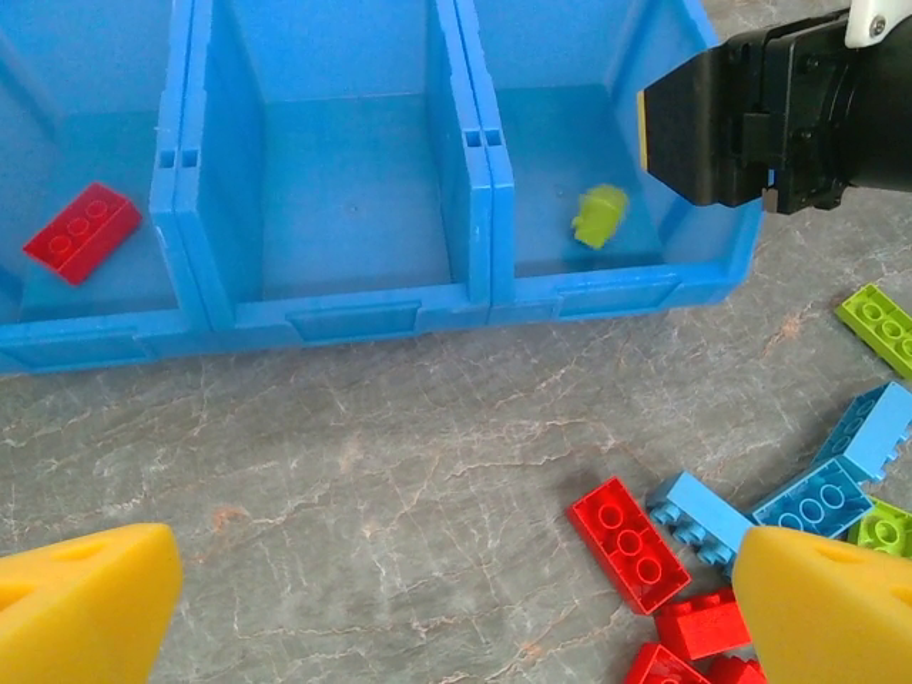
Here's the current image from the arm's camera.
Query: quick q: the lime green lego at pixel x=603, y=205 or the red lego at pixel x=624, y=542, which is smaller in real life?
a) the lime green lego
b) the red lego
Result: a
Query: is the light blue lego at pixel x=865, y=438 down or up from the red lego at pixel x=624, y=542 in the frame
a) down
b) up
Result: b
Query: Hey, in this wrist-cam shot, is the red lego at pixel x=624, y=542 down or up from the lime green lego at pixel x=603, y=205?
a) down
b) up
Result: a
